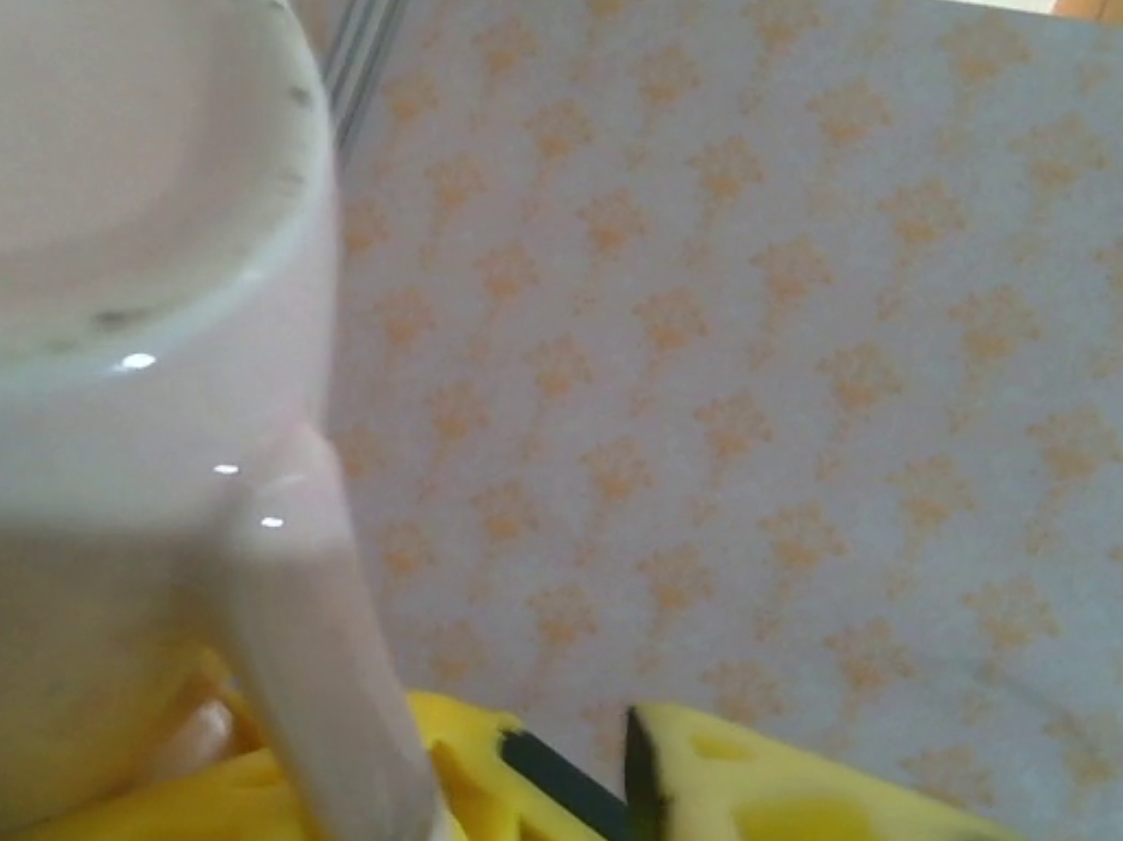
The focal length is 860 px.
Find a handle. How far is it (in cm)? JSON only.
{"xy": [298, 634], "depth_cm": 6.2}
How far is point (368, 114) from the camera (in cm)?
76.6
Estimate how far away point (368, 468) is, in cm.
73.2
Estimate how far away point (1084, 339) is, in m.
0.579
